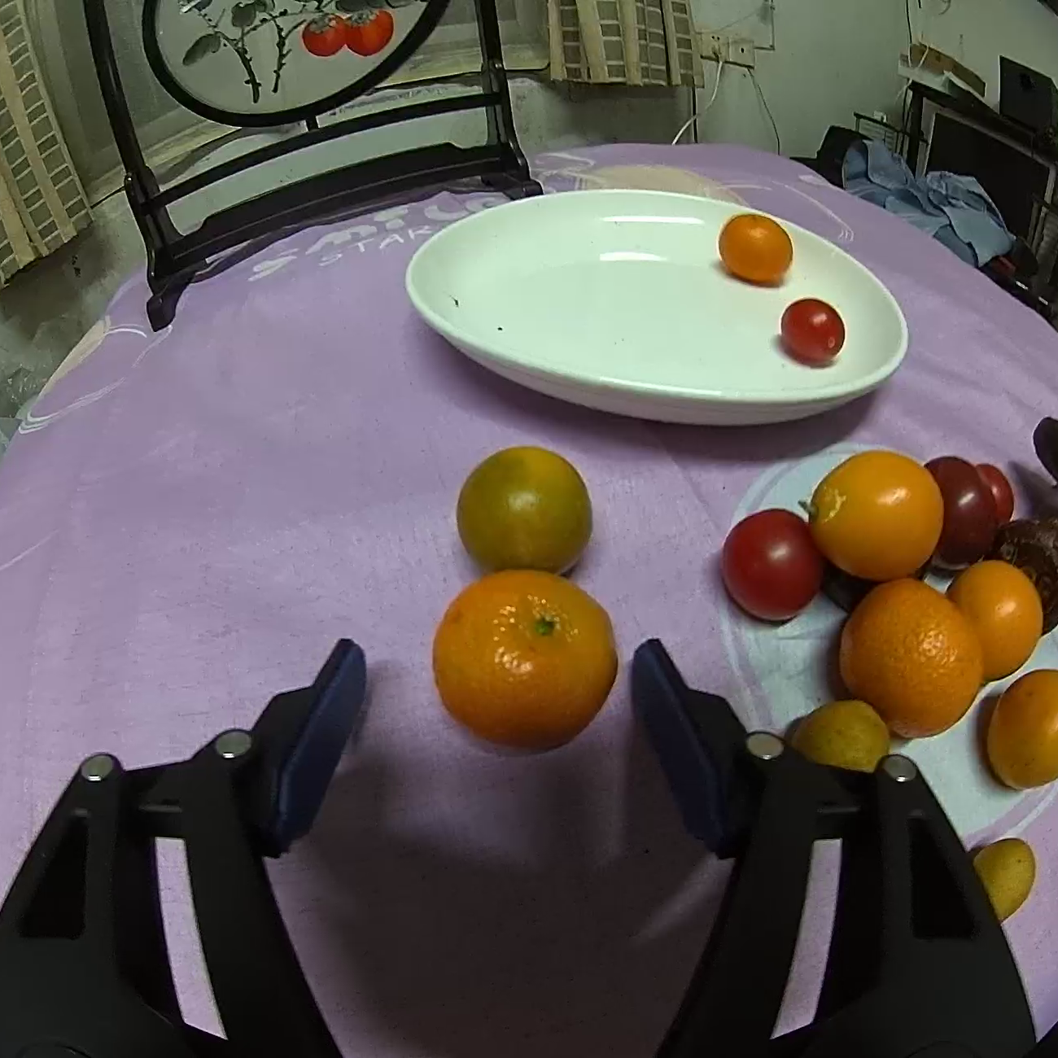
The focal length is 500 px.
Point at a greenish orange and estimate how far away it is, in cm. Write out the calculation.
Location: (524, 509)
Endpoints: (456, 507), (591, 511)
Apparent size = √((591 - 456)² + (511 - 507)²) = 135 px
Physical size ≈ 3.6 cm
Depth = focal length · physical size / apparent size = 500 · 3.6 / 135 = 13.3 cm
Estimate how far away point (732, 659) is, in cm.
12.3
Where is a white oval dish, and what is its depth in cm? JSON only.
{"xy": [564, 325], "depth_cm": 22.5}
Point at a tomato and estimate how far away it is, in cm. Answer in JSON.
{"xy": [813, 329], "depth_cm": 17.6}
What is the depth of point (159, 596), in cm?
15.2
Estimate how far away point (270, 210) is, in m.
0.367
